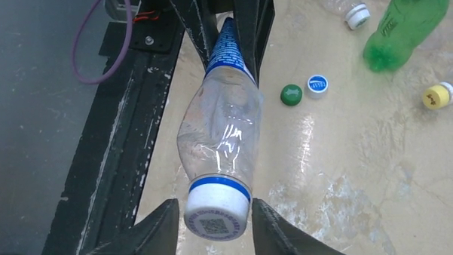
the green bottle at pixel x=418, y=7 lateral offset from jaws (mm)	223 right
remaining stroke from fingertips to the white cap at pixel x=359, y=14 (mm)	369
jaw tips to the green bottle forward along the approach axis (mm)	265
lateral gap from the fingertips to the white cap at pixel x=359, y=14 (mm)	209 right
the yellow cap at pixel x=435, y=96 L-R distance from jaws (mm)	279 right
forward distance from the gripper tips along the approach axis to the yellow cap at pixel x=435, y=96 (mm)	231
